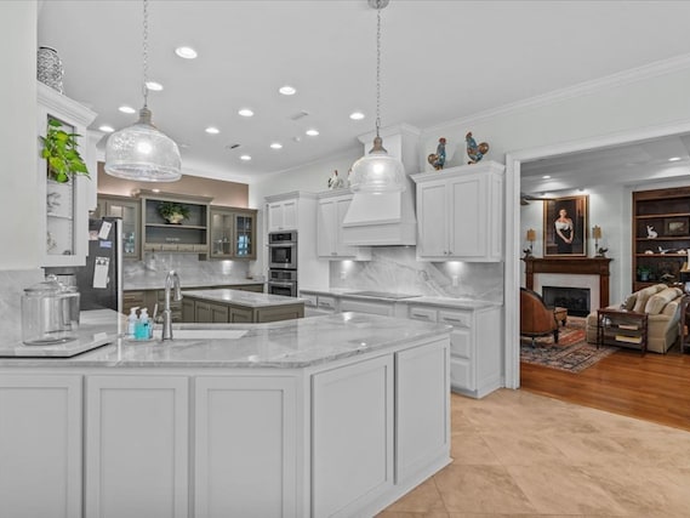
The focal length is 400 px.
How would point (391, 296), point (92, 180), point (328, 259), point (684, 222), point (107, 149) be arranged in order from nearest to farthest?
point (107, 149), point (92, 180), point (391, 296), point (328, 259), point (684, 222)

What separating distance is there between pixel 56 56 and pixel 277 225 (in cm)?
417

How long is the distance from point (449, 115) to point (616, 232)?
240 inches

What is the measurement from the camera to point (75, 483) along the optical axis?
1689 mm

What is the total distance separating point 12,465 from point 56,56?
2116 mm

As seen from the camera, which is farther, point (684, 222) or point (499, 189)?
point (684, 222)

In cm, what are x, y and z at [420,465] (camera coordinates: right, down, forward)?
(45, 124, 240)

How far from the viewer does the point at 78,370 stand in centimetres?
169

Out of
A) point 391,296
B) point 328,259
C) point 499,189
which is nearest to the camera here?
point 499,189

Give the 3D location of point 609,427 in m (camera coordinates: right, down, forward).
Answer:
(2.17, 1.38, 3.31)

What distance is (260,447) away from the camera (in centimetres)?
173

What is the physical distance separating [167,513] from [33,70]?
224cm

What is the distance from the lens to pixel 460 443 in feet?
9.90

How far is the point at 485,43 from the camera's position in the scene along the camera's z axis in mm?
2963

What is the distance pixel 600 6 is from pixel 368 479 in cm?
317

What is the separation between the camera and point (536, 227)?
948cm

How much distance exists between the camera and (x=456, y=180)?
14.2 feet

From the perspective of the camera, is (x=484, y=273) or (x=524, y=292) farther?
(x=524, y=292)

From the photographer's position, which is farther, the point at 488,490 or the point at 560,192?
the point at 560,192

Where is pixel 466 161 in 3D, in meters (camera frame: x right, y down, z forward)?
(1.38, -1.10, 4.57)

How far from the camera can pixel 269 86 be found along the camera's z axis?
12.2 feet

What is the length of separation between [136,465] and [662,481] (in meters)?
3.03

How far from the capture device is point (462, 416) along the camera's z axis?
354 cm
